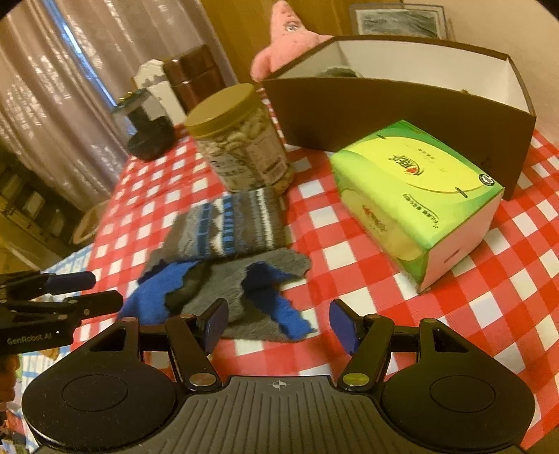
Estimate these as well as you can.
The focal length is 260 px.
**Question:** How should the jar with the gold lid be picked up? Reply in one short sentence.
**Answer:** Grip it firmly around its sides and keep it upright.

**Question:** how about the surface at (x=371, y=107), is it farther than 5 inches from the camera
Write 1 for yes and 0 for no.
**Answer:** 1

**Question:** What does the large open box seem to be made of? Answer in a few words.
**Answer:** Brown cardboard, white inside

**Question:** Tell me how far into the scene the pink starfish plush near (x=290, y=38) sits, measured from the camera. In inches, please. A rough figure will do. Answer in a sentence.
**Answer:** It's about 16 inches away.

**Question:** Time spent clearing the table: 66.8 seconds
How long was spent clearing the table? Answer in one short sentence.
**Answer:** Clearing the table took 66.8 seconds.

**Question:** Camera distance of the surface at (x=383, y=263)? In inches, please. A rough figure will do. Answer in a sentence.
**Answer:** Its depth is about 9 inches.

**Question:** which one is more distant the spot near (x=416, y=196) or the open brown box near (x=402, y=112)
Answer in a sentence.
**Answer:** The open brown box is deeper.

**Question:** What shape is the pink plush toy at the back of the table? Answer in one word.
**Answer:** Star

